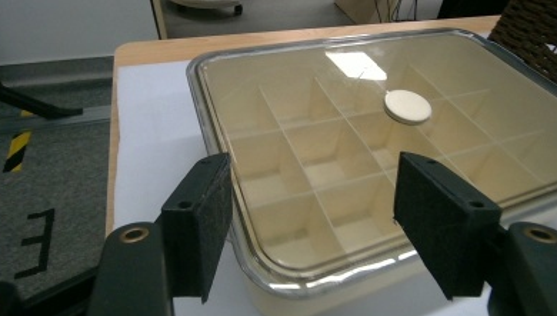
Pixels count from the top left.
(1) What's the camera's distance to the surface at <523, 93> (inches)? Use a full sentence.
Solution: The camera is separated from the surface at <523, 93> by 11.1 in.
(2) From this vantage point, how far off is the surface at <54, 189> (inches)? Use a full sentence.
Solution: Relative to the camera, the surface at <54, 189> sits at a depth of 38.5 in.
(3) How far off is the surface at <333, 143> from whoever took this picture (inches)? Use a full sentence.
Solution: The distance between the lens and the surface at <333, 143> is 11.0 in.
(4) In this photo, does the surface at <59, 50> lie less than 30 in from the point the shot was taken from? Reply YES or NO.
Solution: NO.
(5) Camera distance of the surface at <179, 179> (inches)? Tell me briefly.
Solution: The camera depth at the surface at <179, 179> is 10.5 in.
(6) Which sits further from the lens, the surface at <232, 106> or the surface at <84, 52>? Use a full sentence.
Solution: In terms of distance to the camera, between the surface at <84, 52> and the surface at <232, 106> the larger belongs to the surface at <84, 52>.
